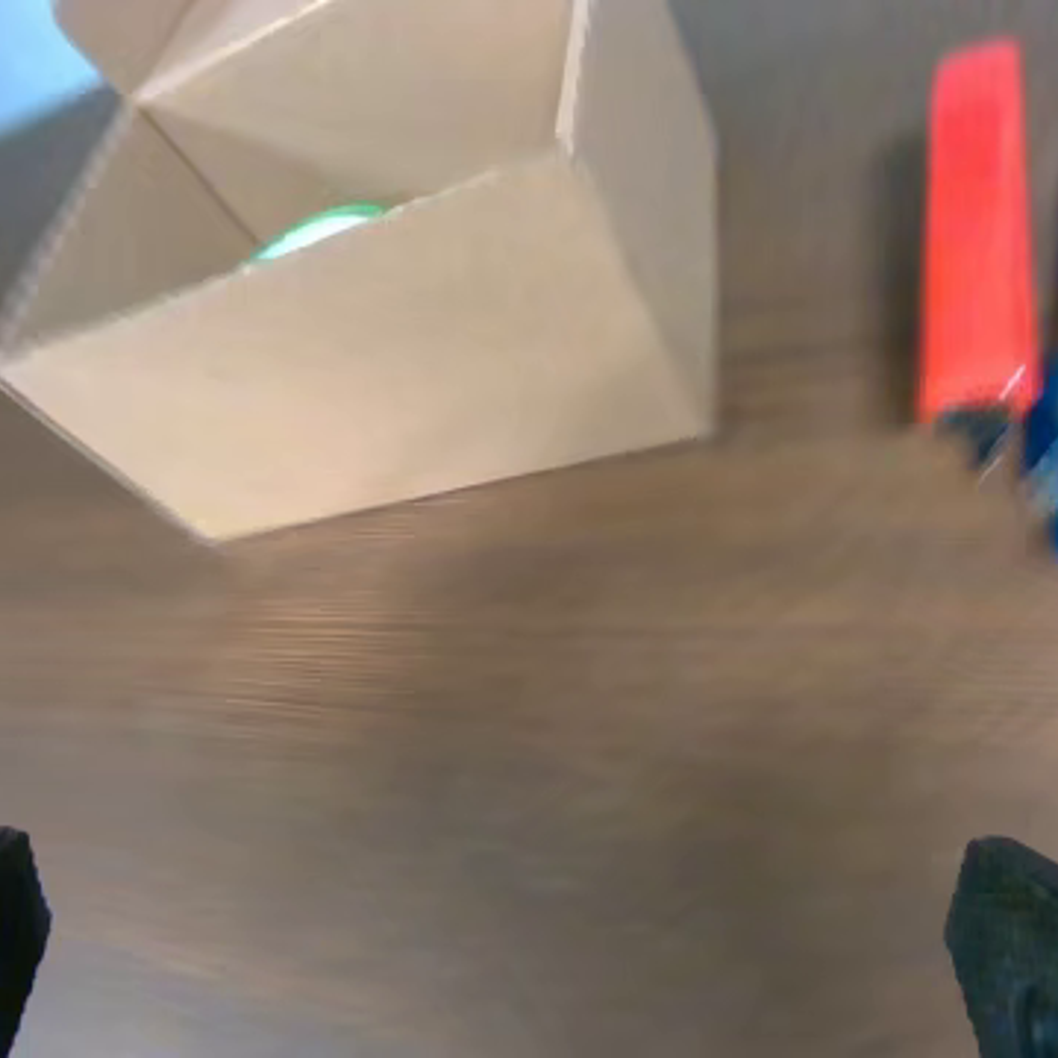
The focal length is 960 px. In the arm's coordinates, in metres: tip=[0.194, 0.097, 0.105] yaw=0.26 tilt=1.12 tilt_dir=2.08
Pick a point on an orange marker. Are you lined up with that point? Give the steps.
Orange marker: pixel (983, 380)
Going straight down, the gripper lands at: (782, 1041)
Gap right in the picture ≈ 0.070 m
Gap up in the picture ≈ 0.119 m
Picture right, in the arm's axes = (cos(yaw), sin(yaw)) = (cos(0.26), sin(0.26)) = (0.966, 0.257)
Picture up, in the arm's axes = (-sin(yaw), cos(yaw)) = (-0.257, 0.966)
Move = gap right × picture right + gap up × picture up = 0.070 × (0.966, 0.257) + 0.119 × (-0.257, 0.966) = (0.037, 0.133) m
Goal = tip + move = (0.194, 0.097) + (0.037, 0.133) = (0.231, 0.230) m
Distance to move = √(0.037² + 0.133²) = 0.138 m
Lined up (within 0.02 m)? 0.138 ≥ 0.02, so no
